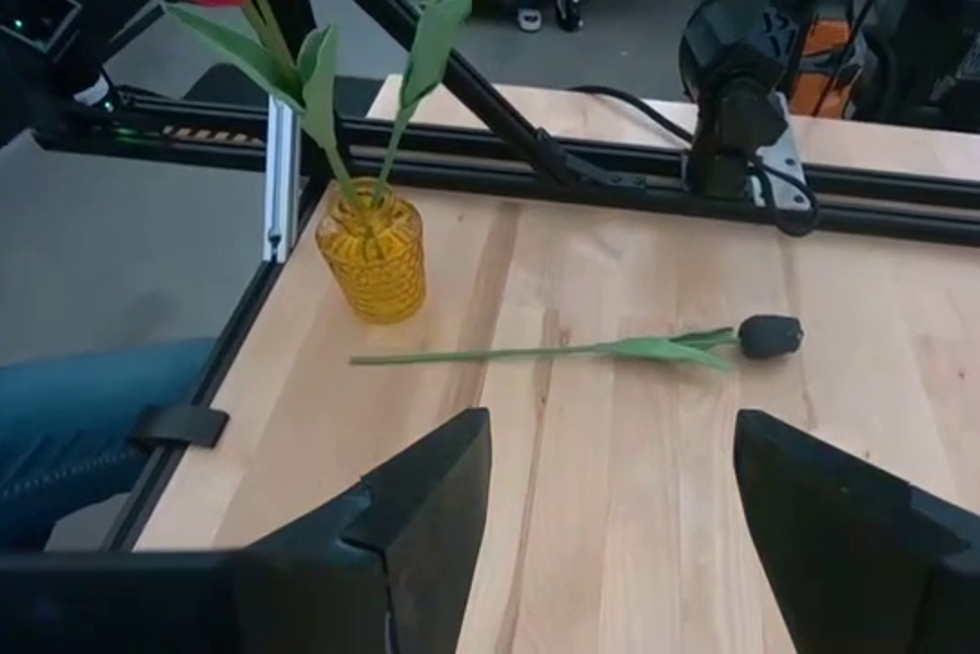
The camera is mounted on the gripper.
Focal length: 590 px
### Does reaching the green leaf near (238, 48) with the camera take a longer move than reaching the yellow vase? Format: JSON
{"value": "no"}

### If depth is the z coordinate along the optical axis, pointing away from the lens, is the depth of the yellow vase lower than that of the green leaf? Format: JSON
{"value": "no"}

